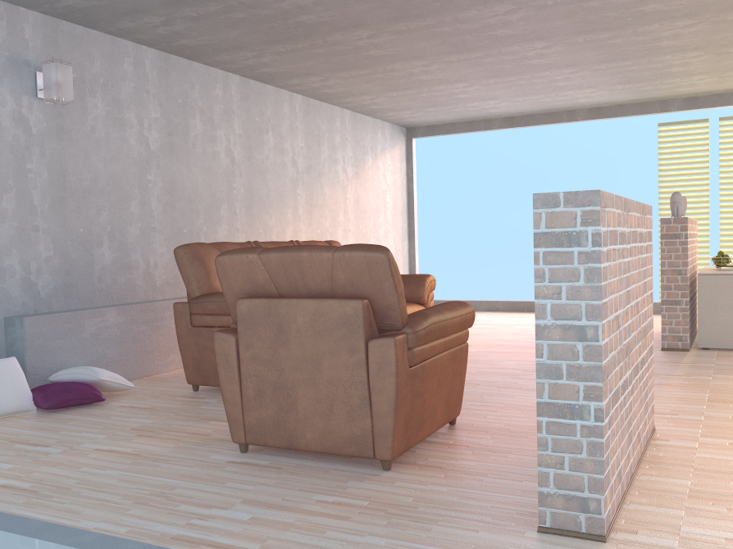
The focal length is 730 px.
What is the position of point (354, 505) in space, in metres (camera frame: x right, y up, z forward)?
(-0.04, -0.81, 2.55)

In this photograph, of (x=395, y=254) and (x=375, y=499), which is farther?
(x=395, y=254)

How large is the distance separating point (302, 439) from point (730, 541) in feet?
5.33

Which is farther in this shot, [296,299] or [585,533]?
[296,299]

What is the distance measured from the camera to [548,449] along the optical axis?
2.25 meters

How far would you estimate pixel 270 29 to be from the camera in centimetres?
520

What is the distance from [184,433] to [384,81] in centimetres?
440

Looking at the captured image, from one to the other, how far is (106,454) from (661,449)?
8.04 ft

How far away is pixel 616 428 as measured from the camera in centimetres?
240

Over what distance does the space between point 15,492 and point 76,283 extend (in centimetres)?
238

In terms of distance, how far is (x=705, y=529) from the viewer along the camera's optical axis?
2249mm

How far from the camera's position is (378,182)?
29.8 ft

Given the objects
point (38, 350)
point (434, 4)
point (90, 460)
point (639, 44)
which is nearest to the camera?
point (90, 460)

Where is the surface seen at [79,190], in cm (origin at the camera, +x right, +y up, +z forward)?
(-196, 57, 498)

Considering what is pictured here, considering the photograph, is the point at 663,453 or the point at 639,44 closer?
the point at 663,453

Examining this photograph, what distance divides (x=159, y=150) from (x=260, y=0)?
162 centimetres

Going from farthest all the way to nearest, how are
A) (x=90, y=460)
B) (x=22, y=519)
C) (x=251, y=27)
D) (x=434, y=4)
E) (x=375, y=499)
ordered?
(x=251, y=27) > (x=434, y=4) > (x=90, y=460) > (x=375, y=499) > (x=22, y=519)

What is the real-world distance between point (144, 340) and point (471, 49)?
135 inches

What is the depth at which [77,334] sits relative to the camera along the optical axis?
4.74 m

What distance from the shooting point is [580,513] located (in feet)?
7.25

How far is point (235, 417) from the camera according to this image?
10.5 feet

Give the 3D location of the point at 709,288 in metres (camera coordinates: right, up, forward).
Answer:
(2.70, -0.11, 5.72)

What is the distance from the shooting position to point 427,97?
7.78 metres
